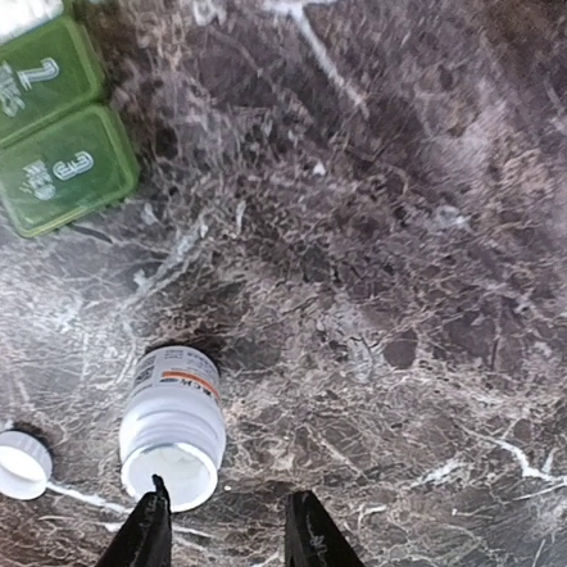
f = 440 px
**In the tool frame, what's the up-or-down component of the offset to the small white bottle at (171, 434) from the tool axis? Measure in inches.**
Up 0.2 in.

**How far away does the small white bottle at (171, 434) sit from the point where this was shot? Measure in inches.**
Around 4.4 in.

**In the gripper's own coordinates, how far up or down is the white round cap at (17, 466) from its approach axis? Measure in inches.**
Down 1.9 in.

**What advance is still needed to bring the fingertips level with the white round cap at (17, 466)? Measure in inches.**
Around 2.0 in.

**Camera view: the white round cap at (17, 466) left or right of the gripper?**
Left.

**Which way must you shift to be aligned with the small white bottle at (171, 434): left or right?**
Left.

